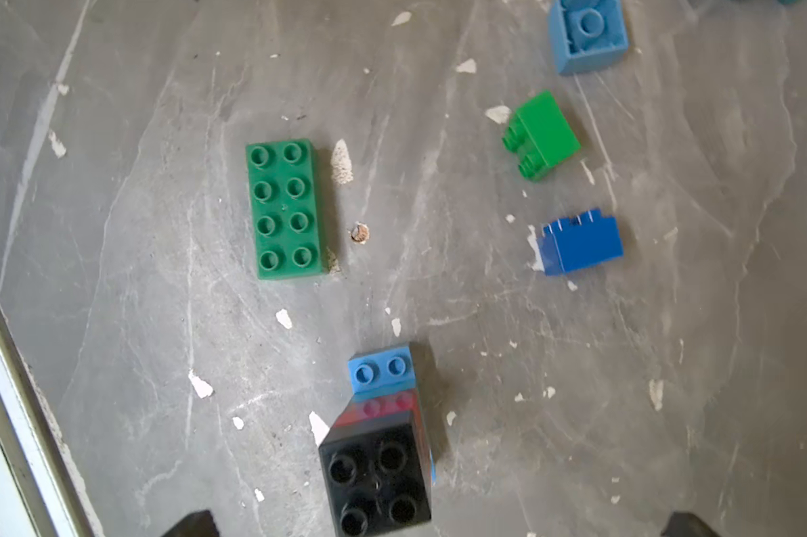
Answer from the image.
**Question:** Can the hand, opened 0.66 inches, get around the green square brick @ [279, 164]?
**Answer:** no

**Question:** Depth of the green square brick @ [279, 164] from the viewer? I need it in inches.
**Answer:** 8.9 inches

